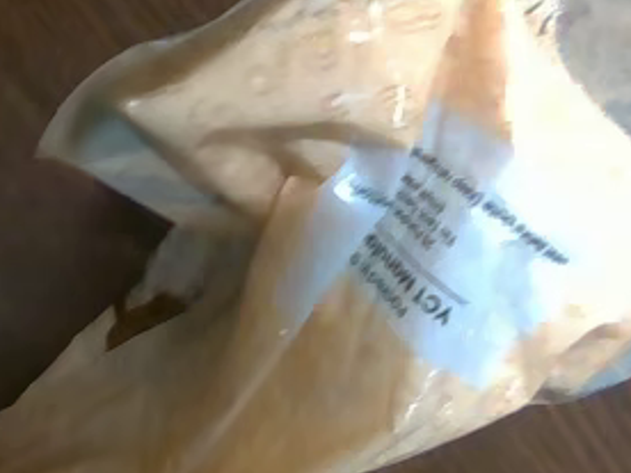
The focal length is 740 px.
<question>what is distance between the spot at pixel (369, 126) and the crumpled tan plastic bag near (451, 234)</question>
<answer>Estimated: 21 mm.</answer>
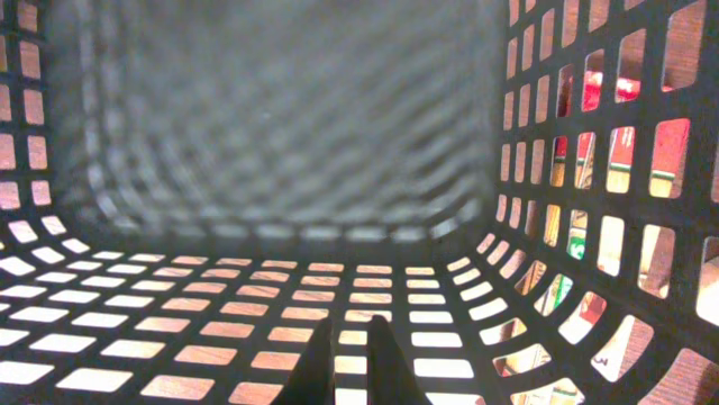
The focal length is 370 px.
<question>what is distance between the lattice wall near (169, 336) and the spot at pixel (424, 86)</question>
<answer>Estimated: 236 mm.</answer>
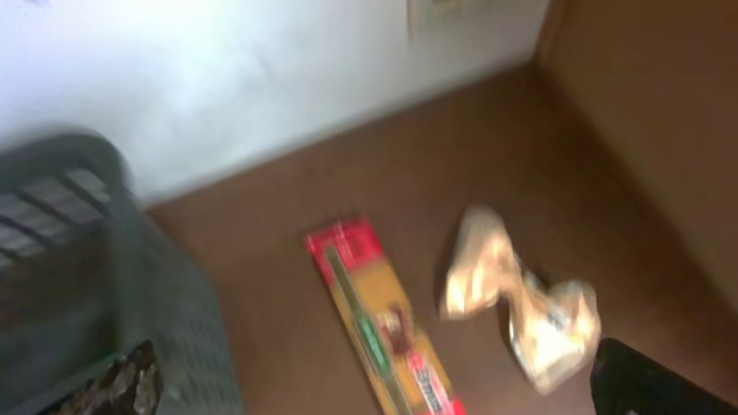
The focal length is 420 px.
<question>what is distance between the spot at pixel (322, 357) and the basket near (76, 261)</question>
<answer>Estimated: 310 mm.</answer>
